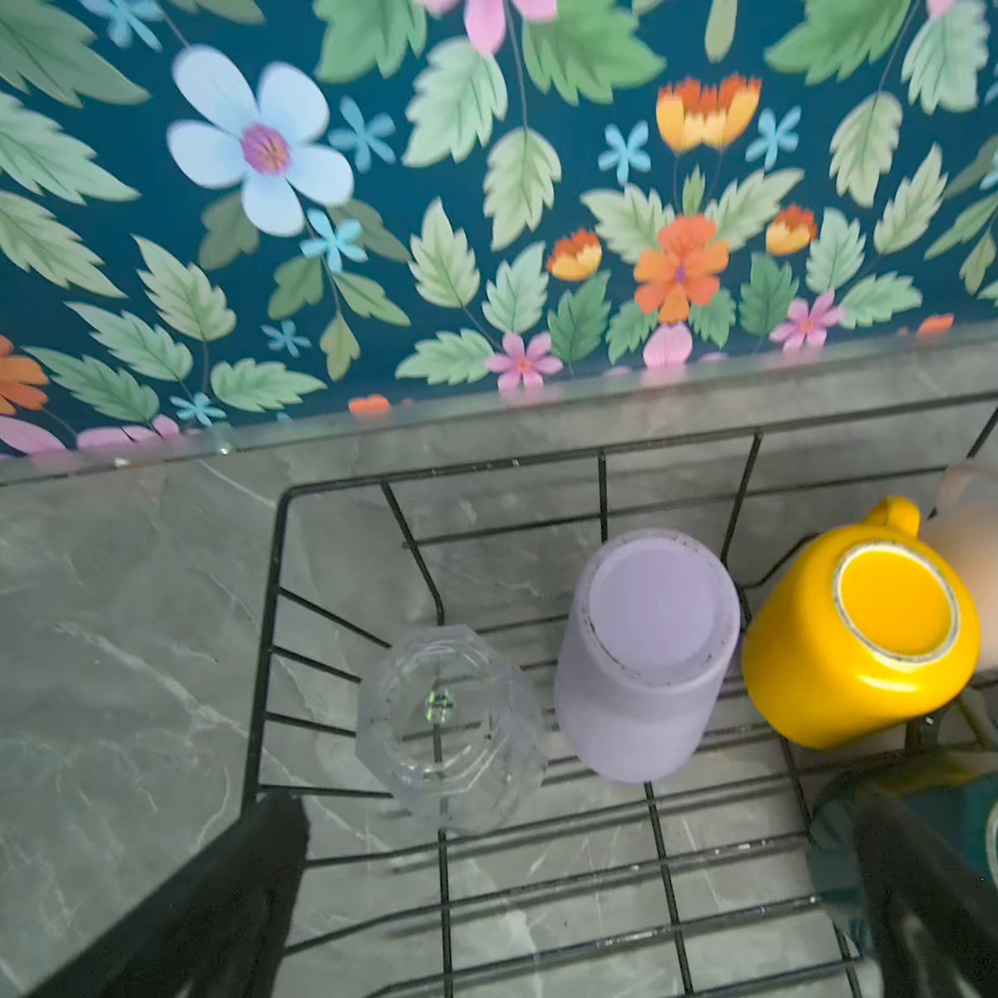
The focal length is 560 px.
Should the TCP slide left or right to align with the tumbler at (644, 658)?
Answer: right
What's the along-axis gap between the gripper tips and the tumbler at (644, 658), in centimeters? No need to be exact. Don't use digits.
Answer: nine centimetres
